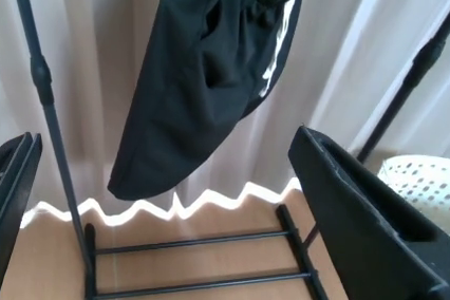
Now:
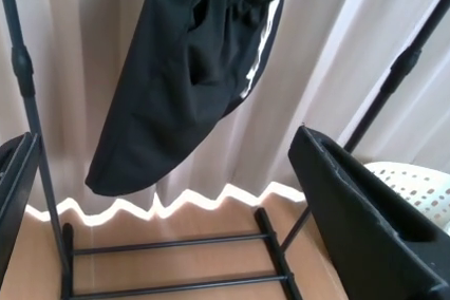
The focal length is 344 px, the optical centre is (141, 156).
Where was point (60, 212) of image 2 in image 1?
[82, 213]
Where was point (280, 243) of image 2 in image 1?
[303, 240]
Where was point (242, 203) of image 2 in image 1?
[263, 200]
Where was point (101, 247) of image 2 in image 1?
[123, 247]
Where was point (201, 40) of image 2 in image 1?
[214, 46]
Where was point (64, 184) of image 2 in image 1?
[85, 185]
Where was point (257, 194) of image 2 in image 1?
[278, 191]
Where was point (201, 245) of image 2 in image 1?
[222, 243]
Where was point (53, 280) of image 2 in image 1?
[77, 280]
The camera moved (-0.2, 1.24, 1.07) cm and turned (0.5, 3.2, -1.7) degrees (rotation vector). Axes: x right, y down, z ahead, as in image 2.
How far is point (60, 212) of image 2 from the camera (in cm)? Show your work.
Same point in image 1: (82, 213)
Lens distortion: small
Without the rotation = (82, 213) rotated by (-0.5, -3.2, 1.7) degrees = (60, 215)
Parallax in y = 215 - 212 = 3 px, too small to triangulate
Estimated depth ≈ 137.6 cm
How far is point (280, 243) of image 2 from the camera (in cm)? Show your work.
Same point in image 1: (303, 240)
Lens distortion: small
Without the rotation = (303, 240) rotated by (-0.5, -3.2, 1.7) degrees = (278, 246)
Parallax in y = 246 - 243 = 3 px, too small to triangulate
Estimated depth ≈ 131.0 cm
